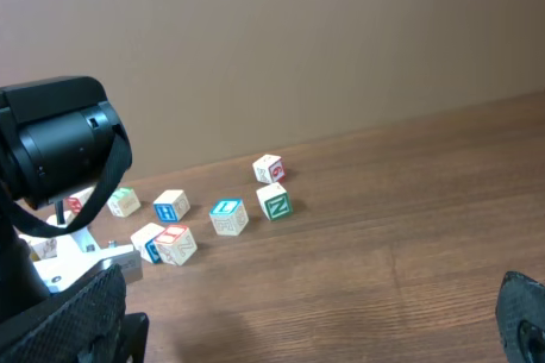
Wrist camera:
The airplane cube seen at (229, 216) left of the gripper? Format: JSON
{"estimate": true}
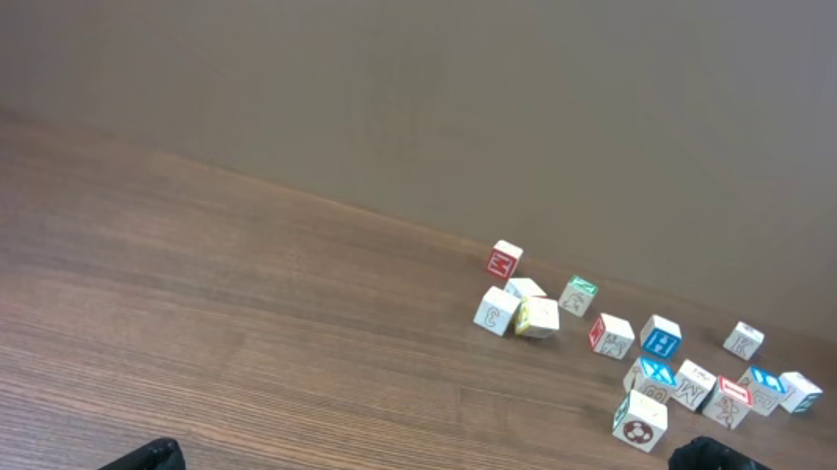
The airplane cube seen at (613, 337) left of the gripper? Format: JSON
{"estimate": false}
